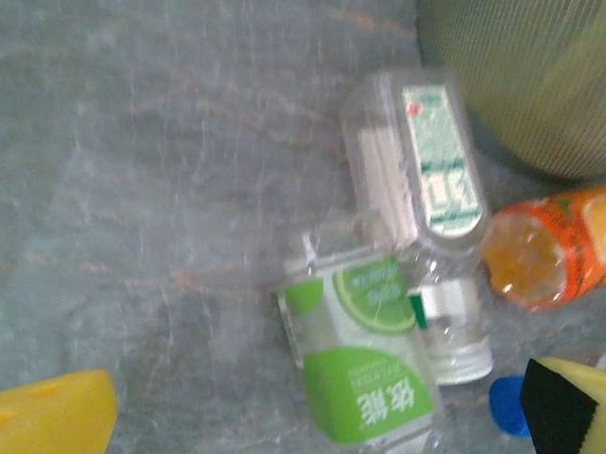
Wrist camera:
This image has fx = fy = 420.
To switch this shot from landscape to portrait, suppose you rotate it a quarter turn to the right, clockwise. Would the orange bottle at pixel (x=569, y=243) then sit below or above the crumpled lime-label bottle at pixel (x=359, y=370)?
below
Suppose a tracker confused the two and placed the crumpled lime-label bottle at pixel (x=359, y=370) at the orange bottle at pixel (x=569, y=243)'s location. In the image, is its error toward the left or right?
right
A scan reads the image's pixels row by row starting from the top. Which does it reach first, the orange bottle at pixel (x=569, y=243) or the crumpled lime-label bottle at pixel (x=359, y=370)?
the orange bottle
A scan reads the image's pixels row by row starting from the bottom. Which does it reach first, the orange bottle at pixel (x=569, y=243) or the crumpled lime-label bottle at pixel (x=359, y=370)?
the crumpled lime-label bottle
